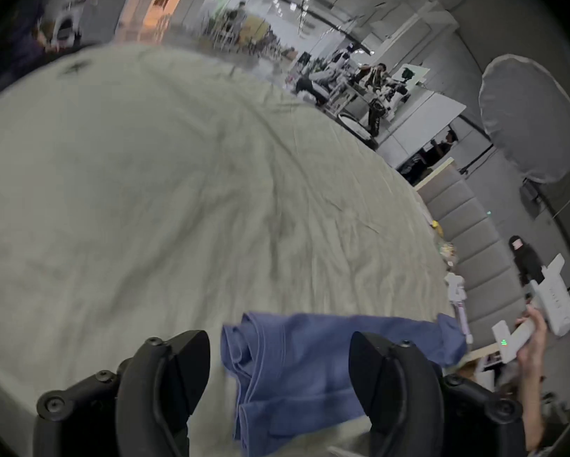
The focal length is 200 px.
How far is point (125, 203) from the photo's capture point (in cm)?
15.5

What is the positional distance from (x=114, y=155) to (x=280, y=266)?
243mm

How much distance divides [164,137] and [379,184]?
2.234ft

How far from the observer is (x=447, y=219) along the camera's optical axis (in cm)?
97.5

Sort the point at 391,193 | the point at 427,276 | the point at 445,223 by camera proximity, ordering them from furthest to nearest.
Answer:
the point at 445,223, the point at 391,193, the point at 427,276

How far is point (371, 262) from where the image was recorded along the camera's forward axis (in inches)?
13.50

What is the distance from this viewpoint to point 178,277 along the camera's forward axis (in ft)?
0.495

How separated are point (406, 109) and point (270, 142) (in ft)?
13.132

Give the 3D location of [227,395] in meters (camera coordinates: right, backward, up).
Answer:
(-0.045, -0.115, -0.129)

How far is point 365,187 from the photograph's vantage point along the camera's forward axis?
55.1cm

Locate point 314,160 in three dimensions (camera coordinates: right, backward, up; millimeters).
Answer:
(67, -441, 155)

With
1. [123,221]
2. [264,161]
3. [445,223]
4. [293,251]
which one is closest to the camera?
[123,221]

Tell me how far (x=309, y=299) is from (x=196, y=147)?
253 mm

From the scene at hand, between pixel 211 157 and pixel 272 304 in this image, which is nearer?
pixel 272 304

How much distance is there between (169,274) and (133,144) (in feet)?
0.611

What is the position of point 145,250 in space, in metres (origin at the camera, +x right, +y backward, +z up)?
(-0.121, -0.145, -0.017)

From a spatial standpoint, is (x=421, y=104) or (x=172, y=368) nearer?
(x=172, y=368)

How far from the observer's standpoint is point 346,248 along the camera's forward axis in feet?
1.041

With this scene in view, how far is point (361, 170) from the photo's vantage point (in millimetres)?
641

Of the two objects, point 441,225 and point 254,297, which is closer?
point 254,297

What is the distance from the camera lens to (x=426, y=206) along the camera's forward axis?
1.137 meters

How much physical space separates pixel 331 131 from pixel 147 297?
80.1cm

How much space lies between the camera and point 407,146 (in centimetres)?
256.2
